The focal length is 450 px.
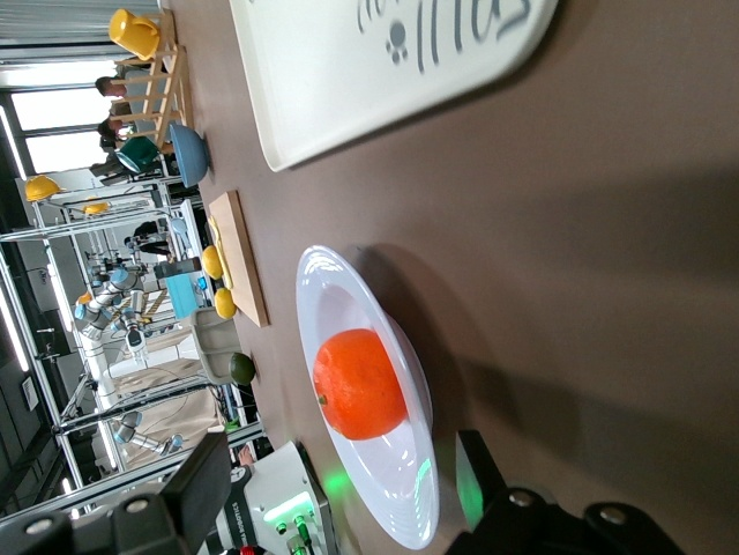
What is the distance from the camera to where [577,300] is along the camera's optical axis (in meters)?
0.165

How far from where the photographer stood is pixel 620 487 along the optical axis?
16.7cm

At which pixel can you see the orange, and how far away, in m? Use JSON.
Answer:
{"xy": [359, 384], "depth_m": 0.273}

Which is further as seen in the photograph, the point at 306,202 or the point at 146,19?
the point at 146,19

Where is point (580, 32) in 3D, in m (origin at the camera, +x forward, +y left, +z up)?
(0.138, -0.065, 0.077)

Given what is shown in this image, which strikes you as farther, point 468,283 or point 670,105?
point 468,283

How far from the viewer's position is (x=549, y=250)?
17.1cm

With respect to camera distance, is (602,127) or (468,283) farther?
(468,283)

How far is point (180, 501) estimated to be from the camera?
11.4cm

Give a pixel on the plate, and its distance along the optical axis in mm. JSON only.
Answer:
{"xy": [405, 510], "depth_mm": 303}

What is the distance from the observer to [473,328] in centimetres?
22.9

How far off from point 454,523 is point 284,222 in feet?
1.146

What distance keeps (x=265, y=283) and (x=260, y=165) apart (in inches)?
8.78

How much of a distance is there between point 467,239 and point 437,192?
0.031 meters

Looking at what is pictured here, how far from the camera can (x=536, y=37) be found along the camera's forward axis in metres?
0.144

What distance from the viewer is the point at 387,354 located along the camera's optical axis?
10.00 inches

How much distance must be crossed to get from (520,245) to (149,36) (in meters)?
1.006

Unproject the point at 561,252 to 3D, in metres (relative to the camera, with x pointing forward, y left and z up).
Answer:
(0.166, -0.071, 0.010)

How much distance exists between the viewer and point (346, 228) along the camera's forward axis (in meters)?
0.347
